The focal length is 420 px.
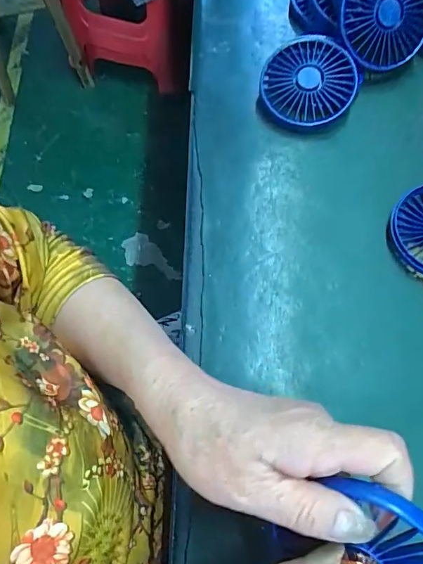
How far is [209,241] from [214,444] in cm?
22.0

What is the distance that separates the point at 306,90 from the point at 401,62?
0.102m

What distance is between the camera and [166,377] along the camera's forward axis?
8.56 inches

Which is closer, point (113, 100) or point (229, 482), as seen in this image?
point (229, 482)

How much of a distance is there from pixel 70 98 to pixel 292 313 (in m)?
1.351

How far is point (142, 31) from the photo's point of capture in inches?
50.58

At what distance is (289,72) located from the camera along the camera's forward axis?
43.3 cm

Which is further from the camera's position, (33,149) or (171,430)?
(33,149)

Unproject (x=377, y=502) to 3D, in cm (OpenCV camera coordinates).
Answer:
(7.4, 9.8, 17.4)

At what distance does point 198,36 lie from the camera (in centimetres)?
48.4

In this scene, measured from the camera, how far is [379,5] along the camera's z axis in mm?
426

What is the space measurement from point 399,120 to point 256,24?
0.609ft

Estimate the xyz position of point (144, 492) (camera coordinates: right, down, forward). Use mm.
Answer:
(-52, 164, 308)

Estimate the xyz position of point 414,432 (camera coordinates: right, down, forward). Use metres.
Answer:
(0.155, 0.116, 0.308)

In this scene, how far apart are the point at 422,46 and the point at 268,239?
262mm

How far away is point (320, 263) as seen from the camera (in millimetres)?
362

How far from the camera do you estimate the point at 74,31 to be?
1.266 meters

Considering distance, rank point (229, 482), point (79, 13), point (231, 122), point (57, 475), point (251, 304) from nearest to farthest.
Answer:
point (229, 482) < point (57, 475) < point (251, 304) < point (231, 122) < point (79, 13)

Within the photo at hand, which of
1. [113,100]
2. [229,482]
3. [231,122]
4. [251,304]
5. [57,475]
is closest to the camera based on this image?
[229,482]

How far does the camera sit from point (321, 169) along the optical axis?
408 mm

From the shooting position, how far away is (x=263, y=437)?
0.177m

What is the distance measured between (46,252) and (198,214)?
0.464 feet

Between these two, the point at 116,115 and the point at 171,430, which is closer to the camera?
the point at 171,430
